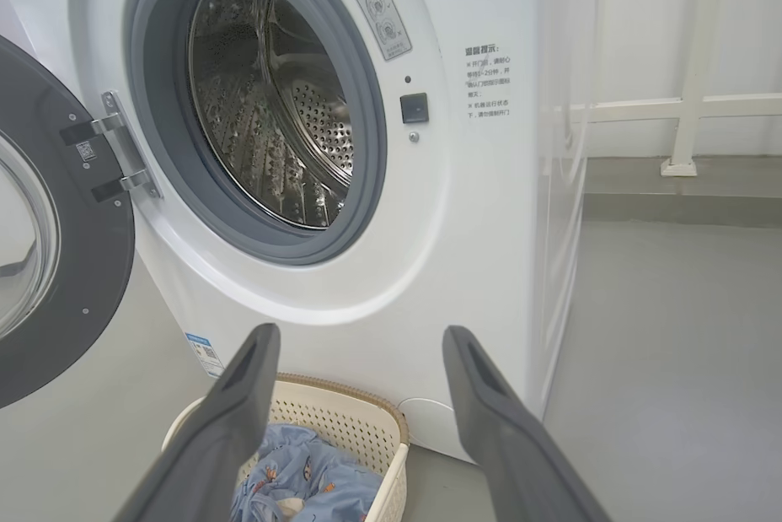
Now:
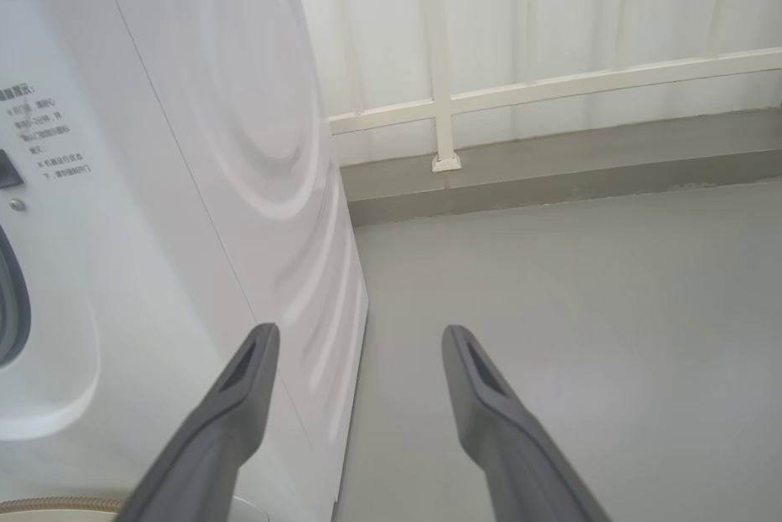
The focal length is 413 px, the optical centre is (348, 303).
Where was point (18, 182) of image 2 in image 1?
[425, 119]
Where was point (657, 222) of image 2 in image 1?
out of view
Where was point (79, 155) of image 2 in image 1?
[506, 101]
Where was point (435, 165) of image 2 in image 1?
[665, 169]
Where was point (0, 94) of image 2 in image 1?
[468, 50]
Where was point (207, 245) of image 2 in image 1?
[545, 189]
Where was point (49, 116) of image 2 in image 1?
[499, 70]
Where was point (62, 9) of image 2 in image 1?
out of view
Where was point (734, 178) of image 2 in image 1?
out of view
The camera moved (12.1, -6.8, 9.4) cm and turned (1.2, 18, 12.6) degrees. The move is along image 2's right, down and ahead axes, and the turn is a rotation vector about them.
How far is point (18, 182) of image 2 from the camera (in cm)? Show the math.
In image 1: (425, 119)
Lens distortion: small
Without the rotation = (425, 119) rotated by (-1.2, -18, -12.6) degrees = (254, 130)
Parallax in x = 254 - 18 = 236 px
Pixels from centre = 254 - 348 = -94 px
Depth = (focal length · move right - pixels from centre · move ahead) / parallax = (413 · 12.1 - (-94) · 9.4) / 236 = (4997.3 - (-883.6)) / 236 = 5880.9 / 236 = 24.9 cm
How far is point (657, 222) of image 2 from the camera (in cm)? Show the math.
In image 1: out of view, so can't triangulate
Depth ≈ 83.7 cm
